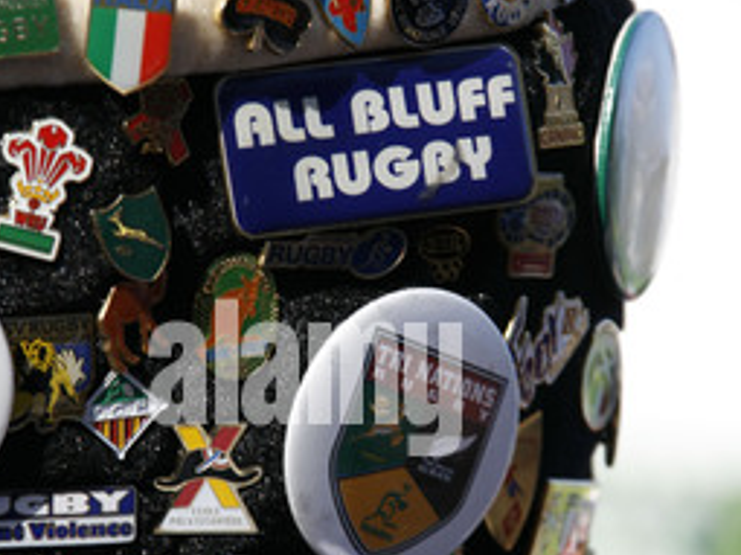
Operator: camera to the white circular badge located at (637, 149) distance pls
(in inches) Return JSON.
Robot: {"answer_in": 23.9}
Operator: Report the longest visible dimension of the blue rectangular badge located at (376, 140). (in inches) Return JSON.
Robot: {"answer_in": 2.2}
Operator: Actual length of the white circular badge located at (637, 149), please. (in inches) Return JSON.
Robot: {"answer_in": 2.3}
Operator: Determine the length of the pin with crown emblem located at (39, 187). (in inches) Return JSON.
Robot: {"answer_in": 1.0}
